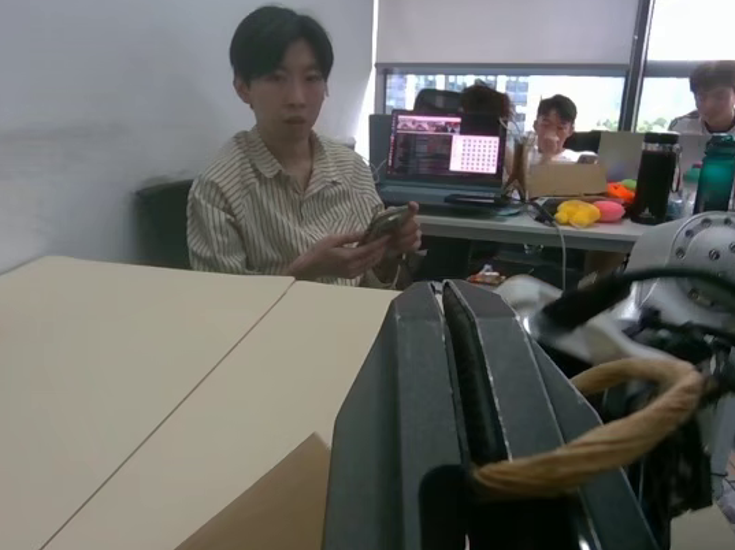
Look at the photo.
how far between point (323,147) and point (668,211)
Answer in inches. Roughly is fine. Roughly 33 inches.
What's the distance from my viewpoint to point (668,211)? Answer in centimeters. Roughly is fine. I'd say 127 centimeters.
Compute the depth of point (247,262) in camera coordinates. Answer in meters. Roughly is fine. 1.05 meters or so.
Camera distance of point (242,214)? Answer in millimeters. Point (242,214) sits about 1018 millimeters away.
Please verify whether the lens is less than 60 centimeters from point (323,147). No
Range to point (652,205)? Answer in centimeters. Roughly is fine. Roughly 127 centimeters.
